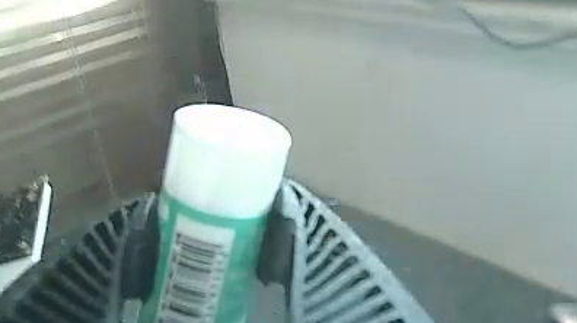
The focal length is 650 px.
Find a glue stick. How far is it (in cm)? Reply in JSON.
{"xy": [197, 264], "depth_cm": 11.9}
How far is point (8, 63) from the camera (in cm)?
69.0
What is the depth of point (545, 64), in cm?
51.6
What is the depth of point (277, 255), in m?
0.118
